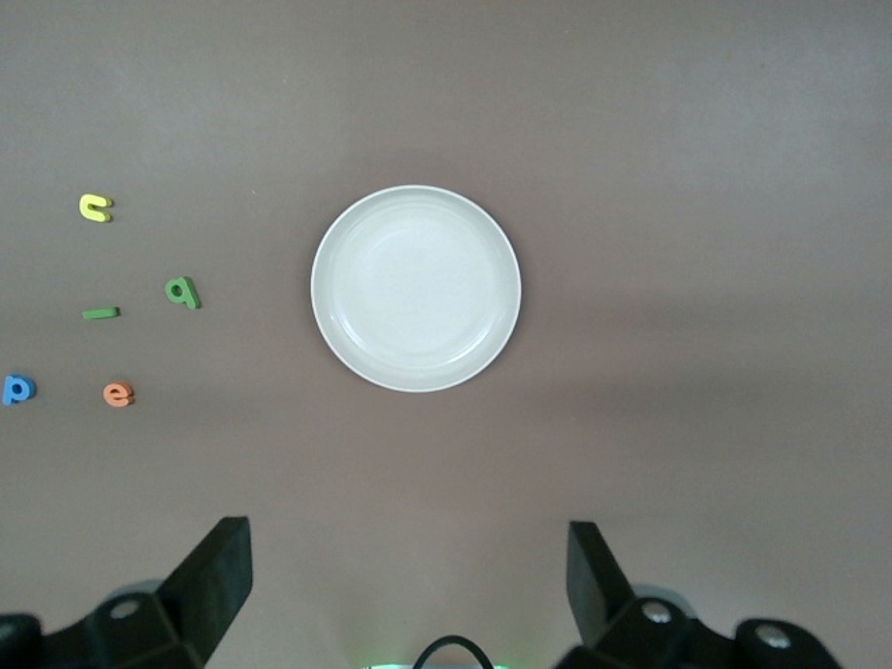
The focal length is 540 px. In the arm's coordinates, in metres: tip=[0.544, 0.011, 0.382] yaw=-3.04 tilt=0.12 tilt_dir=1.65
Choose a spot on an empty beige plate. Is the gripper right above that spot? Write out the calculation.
Empty beige plate: at (416, 289)
Going straight down, the gripper lands at: (435, 307)
Offset right in the picture ~ -0.018 m
Offset up in the picture ~ 0.018 m
Picture right, in the arm's axes = (cos(yaw), sin(yaw)) = (cos(-3.04), sin(-3.04)) = (-0.995, -0.101)
Picture up, in the arm's axes = (-sin(yaw), cos(yaw)) = (0.101, -0.995)
Move = offset right * picture right + offset up * picture up = -0.018 * (-0.995, -0.101) + 0.018 * (0.101, -0.995) = (0.020, -0.016) m
New position = tip + move = (0.544, 0.011) + (0.020, -0.016) = (0.564, -0.005) m
Distance to move = sqrt(0.020**2 + (-0.016)**2) = 0.026 m
Lined up (within 0.02 m)? 0.026 >= 0.02, so no
